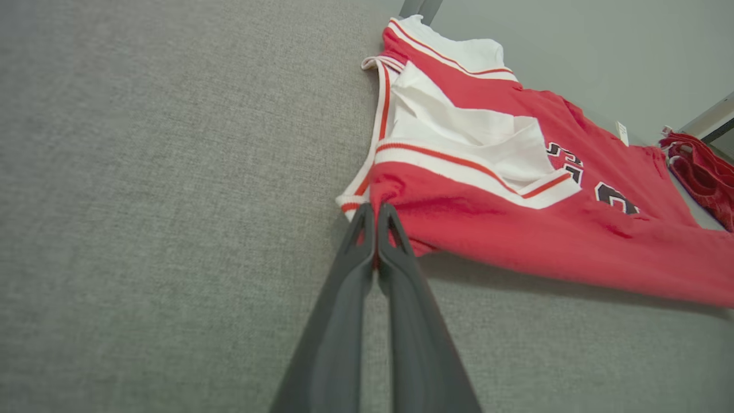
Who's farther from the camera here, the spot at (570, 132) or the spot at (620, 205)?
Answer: the spot at (570, 132)
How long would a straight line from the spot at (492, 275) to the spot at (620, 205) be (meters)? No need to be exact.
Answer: 0.18 meters
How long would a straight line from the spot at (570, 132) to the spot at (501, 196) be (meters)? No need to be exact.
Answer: 0.21 meters
